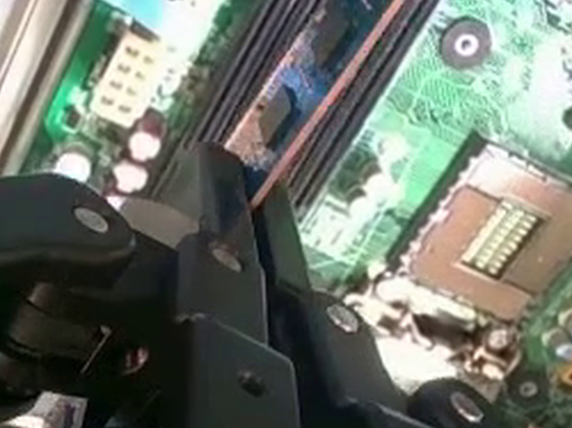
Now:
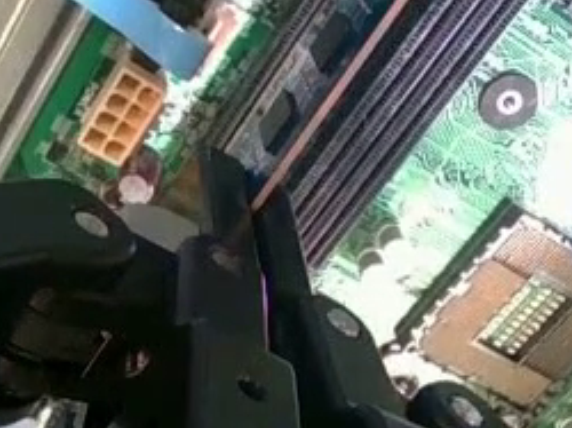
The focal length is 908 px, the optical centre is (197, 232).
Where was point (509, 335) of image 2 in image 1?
[489, 256]
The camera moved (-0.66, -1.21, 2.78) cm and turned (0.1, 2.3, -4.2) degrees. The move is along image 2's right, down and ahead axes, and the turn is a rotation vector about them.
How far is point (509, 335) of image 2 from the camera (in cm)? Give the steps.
Same point in image 1: (489, 256)
Lens distortion: small
Without the rotation = (489, 256) rotated by (-0.1, -2.3, 4.2) degrees = (447, 277)
Shift in x = 447 - 509 = -62 px
Pixels from centre = 447 - 197 = 250 px
Depth = (focal length * move right - pixels from centre * move ahead) / shift = (908 * (-0.66) - 250 * 2.78) / (-62) = (-599.28 - 695) / (-62) = -1294.28 / (-62) = 20.9 cm
